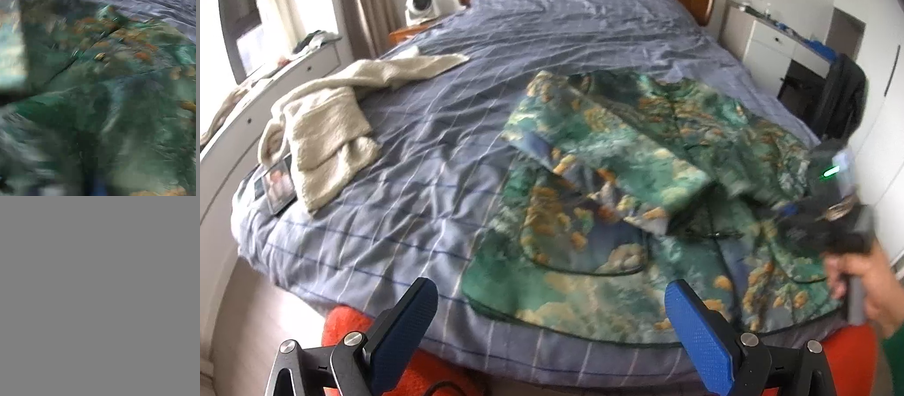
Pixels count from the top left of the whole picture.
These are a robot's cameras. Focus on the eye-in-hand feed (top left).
I need to know which of the jacket @ (126, 116) and the spot at pixel (125, 38) is farther from the camera. Tell me briefly.
I think the spot at pixel (125, 38).
I need to know which of the spot at pixel (151, 15) and the spot at pixel (178, 95) is farther from the camera. Tell me briefly.
I think the spot at pixel (151, 15).
I need to know which of the spot at pixel (71, 65) and the spot at pixel (48, 125) is farther from the camera. Tell me briefly.
I think the spot at pixel (71, 65).
Along the viewing direction, how far away is the spot at pixel (186, 117), in cm? Tell me briefly.
About 15.3 cm from the camera.
